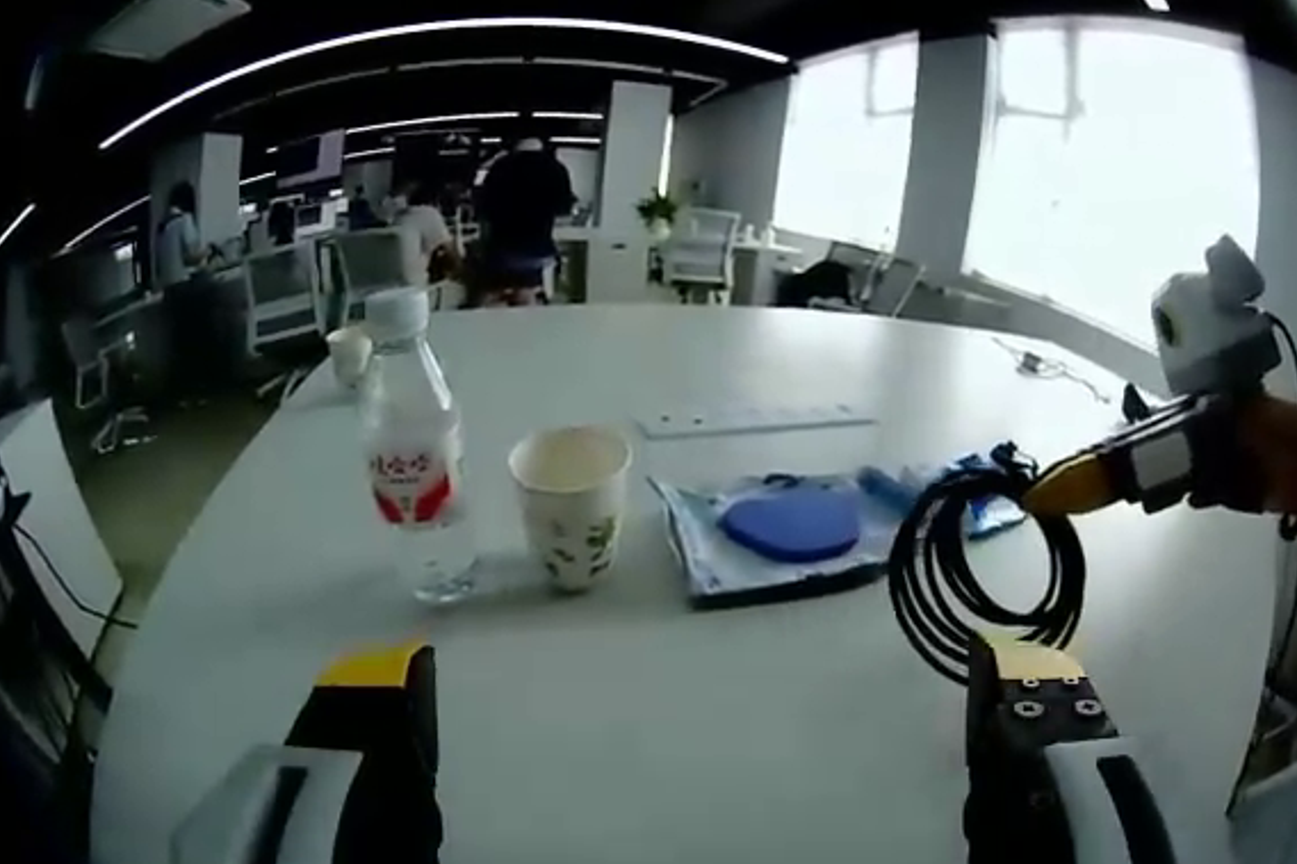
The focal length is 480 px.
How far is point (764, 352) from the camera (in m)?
0.762
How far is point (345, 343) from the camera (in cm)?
44.1
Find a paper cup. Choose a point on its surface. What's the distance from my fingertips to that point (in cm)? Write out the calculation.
Where the fingertips would meet: pixel (676, 630), depth ≈ 12.4 cm
Paper cup: pixel (566, 473), depth ≈ 28.9 cm
Forward = object depth - fingertip depth = 28.9 - 12.4 = 16.5 cm
Right of the fingertips ≈ -7.1 cm
Down from the fingertips ≈ -3.3 cm
Distance = √(forward² + right² + down²) = √(16.5² + (-7.1)² + (-3.3)²) = 18.3 cm
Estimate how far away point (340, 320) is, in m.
2.051
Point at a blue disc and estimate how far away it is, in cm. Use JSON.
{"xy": [789, 525], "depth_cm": 33.8}
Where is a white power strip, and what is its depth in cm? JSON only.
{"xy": [735, 418], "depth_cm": 52.2}
